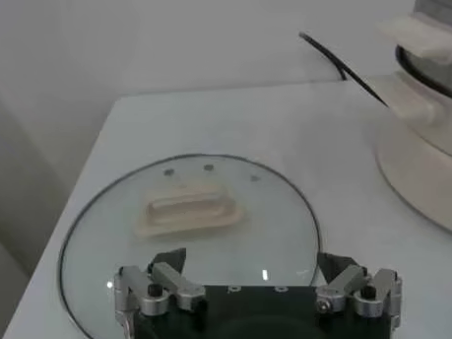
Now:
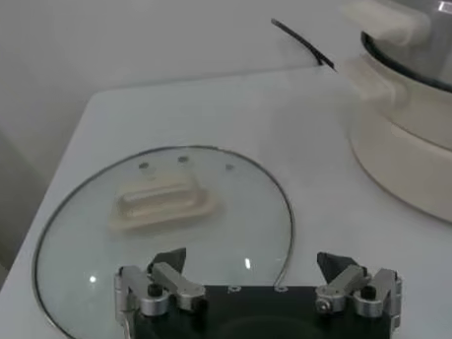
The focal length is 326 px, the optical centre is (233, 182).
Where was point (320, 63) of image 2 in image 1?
[344, 78]
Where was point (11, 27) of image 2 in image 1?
[47, 32]
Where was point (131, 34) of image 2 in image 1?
[161, 43]
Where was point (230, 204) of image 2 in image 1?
[255, 215]
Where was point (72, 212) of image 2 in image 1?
[97, 214]
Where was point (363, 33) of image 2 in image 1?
[399, 49]
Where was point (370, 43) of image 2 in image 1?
[406, 60]
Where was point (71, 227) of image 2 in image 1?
[96, 229]
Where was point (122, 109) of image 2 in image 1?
[148, 116]
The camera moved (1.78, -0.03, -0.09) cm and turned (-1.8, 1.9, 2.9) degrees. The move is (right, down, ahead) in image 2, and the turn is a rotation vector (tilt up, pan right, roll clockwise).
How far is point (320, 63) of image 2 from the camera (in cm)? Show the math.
Match in image 1: (344, 78)
Lens distortion: small
Without the rotation = (344, 78) rotated by (1.8, -1.9, -2.9) degrees = (328, 63)
Shift in x = 328 − 320 = 8 px, too small to triangulate
Depth ≈ 65.0 cm
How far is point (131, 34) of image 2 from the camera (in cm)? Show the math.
Match in image 1: (161, 43)
Lens distortion: small
Without the rotation = (161, 43) rotated by (1.8, -1.9, -2.9) degrees = (141, 34)
Shift in x = 141 − 131 = 10 px
Pixels from centre = 141 − 233 = -92 px
Depth = (focal length × move right − pixels from centre × move ahead) ÷ shift = (326 × 1.78 − (-92) × (-0.09)) ÷ 10 = (580.28 − 8.28) ÷ 10 = 572 ÷ 10 = 57.2 cm
